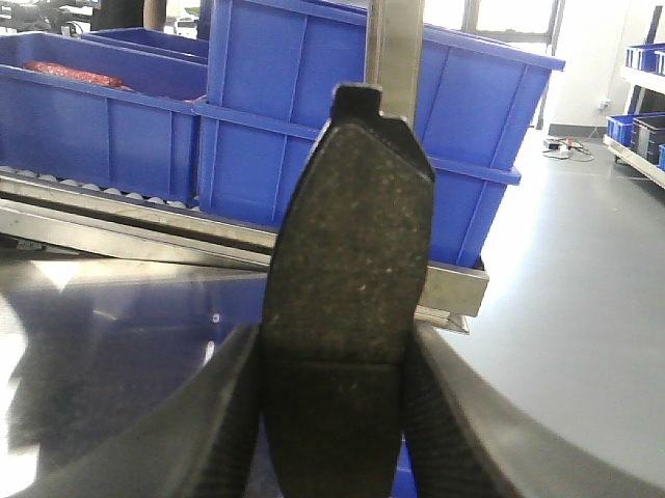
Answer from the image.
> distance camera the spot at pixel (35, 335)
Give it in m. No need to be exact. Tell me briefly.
Maybe 0.57 m.
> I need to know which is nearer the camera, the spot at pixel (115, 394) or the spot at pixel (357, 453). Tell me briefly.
I'd say the spot at pixel (357, 453).
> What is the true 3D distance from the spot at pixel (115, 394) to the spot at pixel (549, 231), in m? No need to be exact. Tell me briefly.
Around 2.62 m, point to point.
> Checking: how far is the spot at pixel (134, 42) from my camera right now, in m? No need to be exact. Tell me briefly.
Around 1.17 m.
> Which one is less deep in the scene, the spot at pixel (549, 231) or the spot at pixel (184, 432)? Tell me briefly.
That's the spot at pixel (184, 432).
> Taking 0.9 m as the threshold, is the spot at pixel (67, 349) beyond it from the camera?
no
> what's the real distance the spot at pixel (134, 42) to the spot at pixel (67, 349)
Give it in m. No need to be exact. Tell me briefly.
I get 0.85 m.
